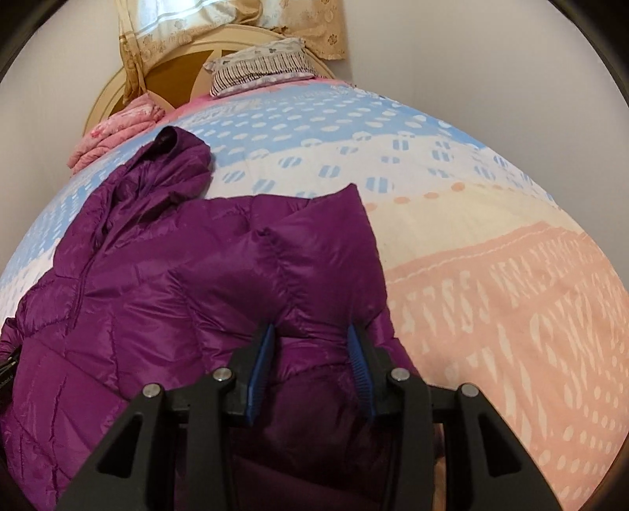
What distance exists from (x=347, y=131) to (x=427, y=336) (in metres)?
0.322

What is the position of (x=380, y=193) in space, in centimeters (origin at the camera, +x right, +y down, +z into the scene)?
(6.5, -6.7, 20.3)

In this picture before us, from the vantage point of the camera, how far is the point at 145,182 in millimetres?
247

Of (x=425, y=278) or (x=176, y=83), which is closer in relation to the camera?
(x=425, y=278)

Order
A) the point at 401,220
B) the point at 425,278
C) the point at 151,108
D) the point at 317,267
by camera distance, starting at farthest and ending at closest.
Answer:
the point at 151,108 > the point at 401,220 > the point at 425,278 > the point at 317,267

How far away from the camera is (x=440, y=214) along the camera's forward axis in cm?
17.6

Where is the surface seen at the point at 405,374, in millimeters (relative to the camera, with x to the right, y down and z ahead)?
(34, 37, 73)

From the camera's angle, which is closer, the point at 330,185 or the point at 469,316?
the point at 469,316

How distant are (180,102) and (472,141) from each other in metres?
1.593

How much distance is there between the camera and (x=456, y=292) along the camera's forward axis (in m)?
0.129

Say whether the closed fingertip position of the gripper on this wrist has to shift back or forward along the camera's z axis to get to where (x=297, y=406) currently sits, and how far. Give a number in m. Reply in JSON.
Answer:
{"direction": "back", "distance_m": 0.036}

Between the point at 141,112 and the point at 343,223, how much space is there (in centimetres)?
135.1

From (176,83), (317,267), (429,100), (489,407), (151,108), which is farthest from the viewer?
(429,100)

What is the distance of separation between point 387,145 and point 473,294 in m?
0.234

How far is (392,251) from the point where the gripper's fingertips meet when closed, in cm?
8.0

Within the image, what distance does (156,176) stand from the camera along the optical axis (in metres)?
0.245

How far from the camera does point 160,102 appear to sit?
103.8 cm

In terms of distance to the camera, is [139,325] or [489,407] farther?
[139,325]

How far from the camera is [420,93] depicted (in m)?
1.237

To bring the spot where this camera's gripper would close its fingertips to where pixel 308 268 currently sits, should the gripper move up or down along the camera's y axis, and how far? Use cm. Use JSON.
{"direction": "up", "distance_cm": 3.7}

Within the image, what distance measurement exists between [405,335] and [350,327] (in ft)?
0.114

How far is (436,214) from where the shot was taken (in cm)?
17.7

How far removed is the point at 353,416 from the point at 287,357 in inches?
1.65

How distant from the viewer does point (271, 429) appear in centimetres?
8.5

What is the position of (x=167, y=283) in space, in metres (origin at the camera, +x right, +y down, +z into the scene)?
(-0.084, 0.009, 0.127)

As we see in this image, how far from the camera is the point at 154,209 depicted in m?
0.189

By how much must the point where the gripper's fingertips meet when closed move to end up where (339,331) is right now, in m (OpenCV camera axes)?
(0.014, -0.006, -0.014)
